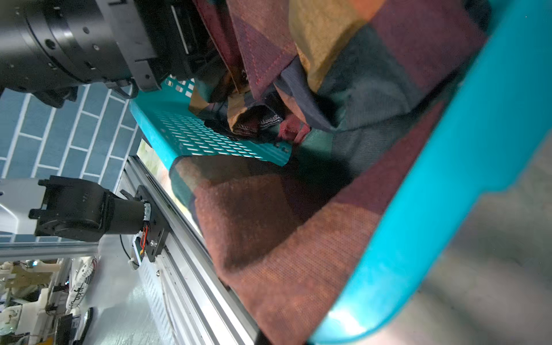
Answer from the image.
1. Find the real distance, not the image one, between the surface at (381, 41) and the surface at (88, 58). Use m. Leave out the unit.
0.198
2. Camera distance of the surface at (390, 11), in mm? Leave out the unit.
61
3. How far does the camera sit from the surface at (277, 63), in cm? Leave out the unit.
11.5
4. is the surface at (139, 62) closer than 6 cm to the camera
No
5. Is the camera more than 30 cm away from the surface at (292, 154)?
No
